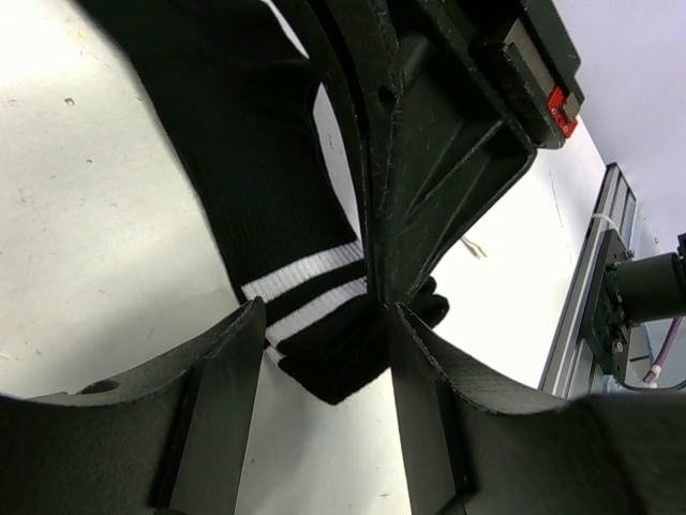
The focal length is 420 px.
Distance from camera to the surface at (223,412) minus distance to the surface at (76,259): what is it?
-35 mm
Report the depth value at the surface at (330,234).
200 mm
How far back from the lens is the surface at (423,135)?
144 mm
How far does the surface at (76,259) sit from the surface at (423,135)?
122 mm
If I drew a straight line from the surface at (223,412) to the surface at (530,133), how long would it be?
136 mm
